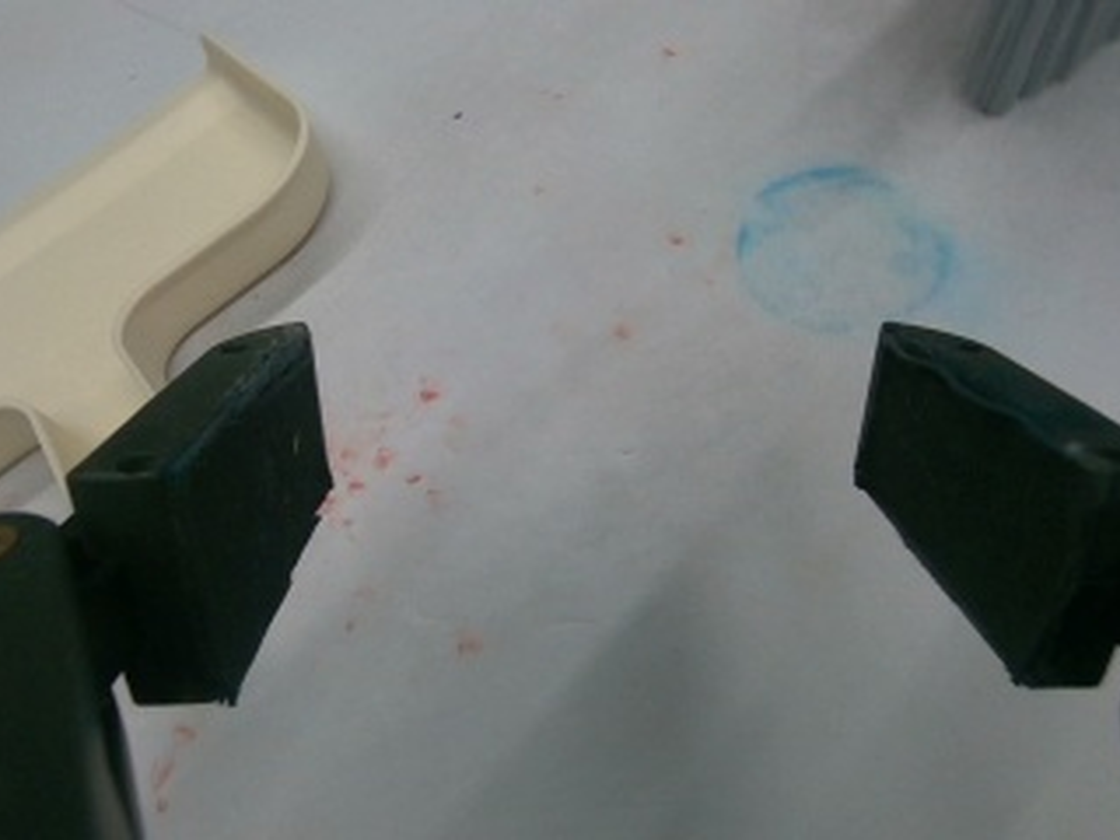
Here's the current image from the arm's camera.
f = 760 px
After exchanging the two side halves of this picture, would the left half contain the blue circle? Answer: Yes
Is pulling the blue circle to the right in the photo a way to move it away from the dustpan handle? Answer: Yes
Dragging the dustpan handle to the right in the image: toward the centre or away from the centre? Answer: Toward the centre
